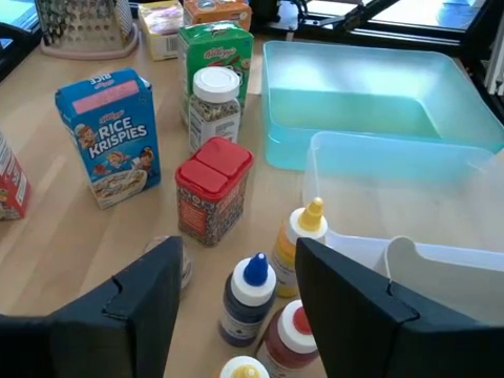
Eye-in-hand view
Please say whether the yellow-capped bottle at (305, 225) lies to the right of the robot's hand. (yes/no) yes
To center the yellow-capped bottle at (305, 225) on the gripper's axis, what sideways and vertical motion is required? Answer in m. right 0.057 m / down 0.046 m
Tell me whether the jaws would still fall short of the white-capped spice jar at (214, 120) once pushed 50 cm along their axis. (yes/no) no
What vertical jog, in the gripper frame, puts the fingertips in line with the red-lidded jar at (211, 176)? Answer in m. down 0.029 m
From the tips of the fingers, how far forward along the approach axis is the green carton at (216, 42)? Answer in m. about 0.290 m
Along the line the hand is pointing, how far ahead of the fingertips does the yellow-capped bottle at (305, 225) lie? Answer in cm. about 11.8 cm
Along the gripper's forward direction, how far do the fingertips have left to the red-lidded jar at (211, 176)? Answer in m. about 0.176 m
